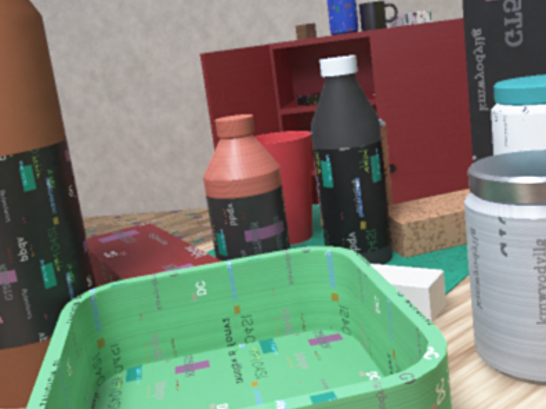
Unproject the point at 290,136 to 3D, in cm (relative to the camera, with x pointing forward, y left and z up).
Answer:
(66.7, -1.9, 7.1)

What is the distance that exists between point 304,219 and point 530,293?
32.2 centimetres

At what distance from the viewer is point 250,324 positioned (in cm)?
43.6

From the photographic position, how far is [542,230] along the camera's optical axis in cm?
32.5

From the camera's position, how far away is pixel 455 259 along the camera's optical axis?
21.54 inches

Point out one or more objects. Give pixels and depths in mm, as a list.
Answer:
- bin (241,361): 415 mm
- bottle (243,194): 494 mm

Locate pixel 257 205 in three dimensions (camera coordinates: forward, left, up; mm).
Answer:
(498, 12, 0)

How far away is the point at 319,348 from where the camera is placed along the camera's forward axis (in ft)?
1.369

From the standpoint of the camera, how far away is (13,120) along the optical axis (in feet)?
1.204

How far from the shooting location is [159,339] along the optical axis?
1.399ft

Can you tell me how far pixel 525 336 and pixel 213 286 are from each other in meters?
0.191

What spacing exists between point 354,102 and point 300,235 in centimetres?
16.9

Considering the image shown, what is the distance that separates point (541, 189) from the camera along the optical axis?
32.3 centimetres

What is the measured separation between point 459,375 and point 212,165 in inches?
9.52

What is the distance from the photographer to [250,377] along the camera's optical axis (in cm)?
39.3
